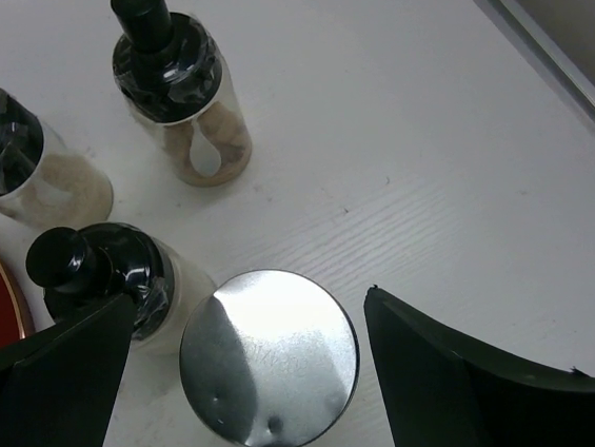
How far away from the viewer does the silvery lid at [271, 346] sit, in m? 0.131 metres
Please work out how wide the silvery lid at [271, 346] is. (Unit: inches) 2.2 inches
